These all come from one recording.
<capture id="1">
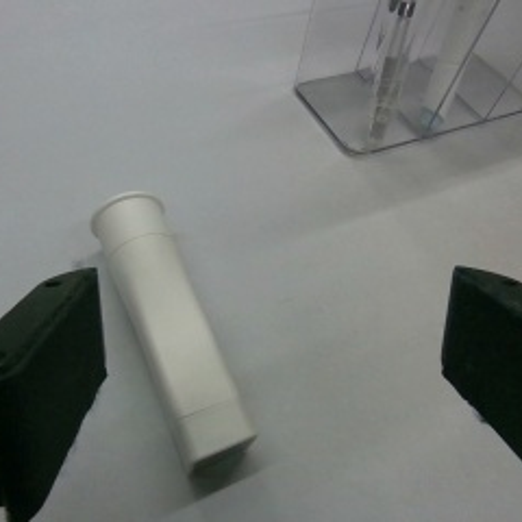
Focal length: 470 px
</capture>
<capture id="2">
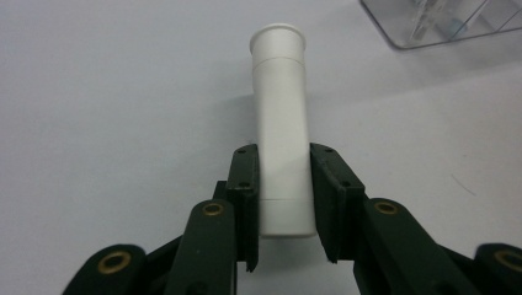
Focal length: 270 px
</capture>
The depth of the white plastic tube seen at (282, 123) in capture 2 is 9 centimetres.
